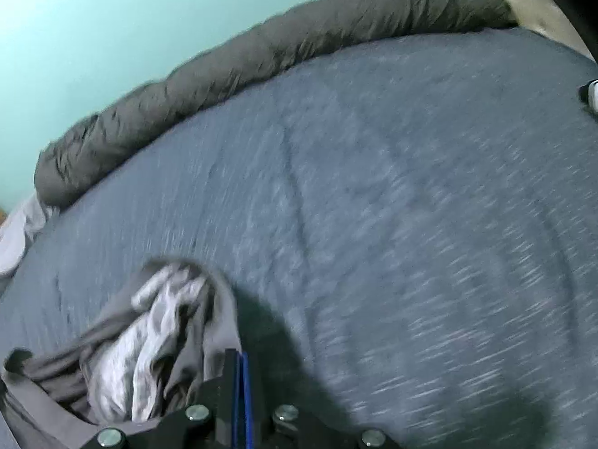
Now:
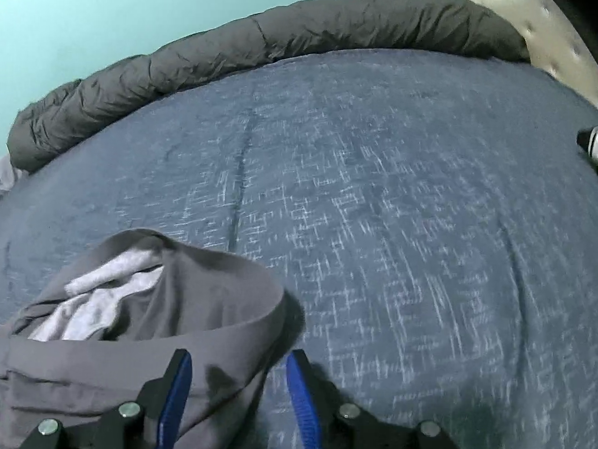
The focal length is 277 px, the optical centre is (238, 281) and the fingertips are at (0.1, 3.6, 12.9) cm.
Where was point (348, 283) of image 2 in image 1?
[417, 267]
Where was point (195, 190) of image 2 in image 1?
[253, 201]
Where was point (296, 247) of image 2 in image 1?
[365, 243]
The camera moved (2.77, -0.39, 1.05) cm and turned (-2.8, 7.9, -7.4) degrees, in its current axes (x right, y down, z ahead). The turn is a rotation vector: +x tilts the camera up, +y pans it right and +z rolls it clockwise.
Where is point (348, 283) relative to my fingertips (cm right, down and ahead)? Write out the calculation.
Match in image 1: (417, 267)
Lens distortion: too large to triangulate
Estimated depth ≈ 14.2 cm
Right of the camera ≈ 6.0 cm
Down from the camera ≈ 0.1 cm
Offset = (right, down, depth) - fingertips = (6.0, 0.1, 14.2) - (0.1, 3.6, 12.9) = (5.9, -3.5, 1.3) cm
Is that point where the fingertips would close? no
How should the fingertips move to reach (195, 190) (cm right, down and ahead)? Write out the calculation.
Match in image 1: (253, 201)
Lens distortion: small
Without the rotation = (253, 201) rotated by (2.8, -7.9, 7.4) degrees = (226, 186)
Shift in x = 226 - 195 = 31 px
Pixels from centre = 226 - 238 = -12 px
Depth = (focal length * move right - pixels from centre * move ahead) / shift = (277 * 2.77 - (-12) * 1.05) / 31 = (767.29 - (-12.6)) / 31 = 779.89 / 31 = 25.2 cm
Right of the camera ≈ -4.1 cm
Down from the camera ≈ -8.6 cm
Offset = (right, down, depth) - fingertips = (-4.1, -8.6, 25.2) - (0.1, 3.6, 12.9) = (-4.2, -12.2, 12.3) cm
Is that point where the fingertips would close? no
